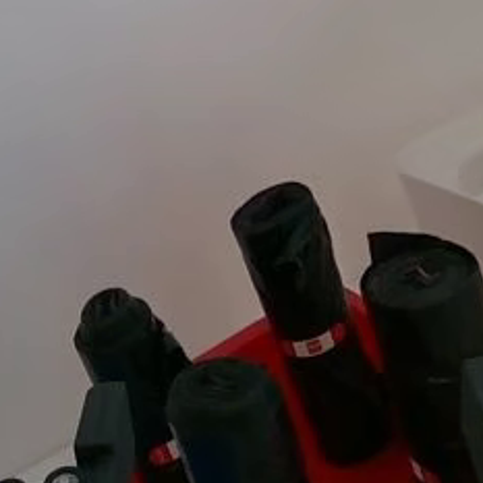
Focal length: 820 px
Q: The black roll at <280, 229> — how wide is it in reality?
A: It's about 3.9 centimetres across.
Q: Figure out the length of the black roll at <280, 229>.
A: Maybe 15.8 centimetres.
